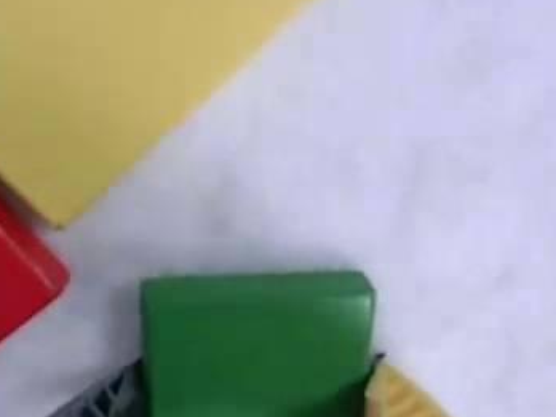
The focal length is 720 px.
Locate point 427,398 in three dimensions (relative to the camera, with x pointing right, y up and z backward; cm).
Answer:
(2.3, -2.9, -11.1)

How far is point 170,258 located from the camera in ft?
0.382

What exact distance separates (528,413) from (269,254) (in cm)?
5.4

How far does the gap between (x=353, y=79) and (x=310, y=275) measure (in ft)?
0.101

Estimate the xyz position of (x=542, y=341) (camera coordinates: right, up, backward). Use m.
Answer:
(0.044, -0.022, -0.125)

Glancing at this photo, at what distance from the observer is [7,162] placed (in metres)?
0.100

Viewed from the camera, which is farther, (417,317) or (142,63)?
(417,317)

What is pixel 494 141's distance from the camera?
4.56 inches

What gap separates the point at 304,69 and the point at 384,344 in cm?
4.8

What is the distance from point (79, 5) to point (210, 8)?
0.057 ft

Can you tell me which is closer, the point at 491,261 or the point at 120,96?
the point at 120,96

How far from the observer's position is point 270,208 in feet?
0.379

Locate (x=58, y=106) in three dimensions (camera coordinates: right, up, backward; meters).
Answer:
(-0.030, 0.014, -0.099)

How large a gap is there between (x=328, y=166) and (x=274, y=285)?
2.1cm

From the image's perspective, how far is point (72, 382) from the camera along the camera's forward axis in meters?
0.121

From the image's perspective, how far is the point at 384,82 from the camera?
0.368ft

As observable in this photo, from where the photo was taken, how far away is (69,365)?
120mm

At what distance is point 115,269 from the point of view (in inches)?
4.57

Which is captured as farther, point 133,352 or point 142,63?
point 133,352

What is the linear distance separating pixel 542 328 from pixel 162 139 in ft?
0.231

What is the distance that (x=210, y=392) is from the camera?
0.110m
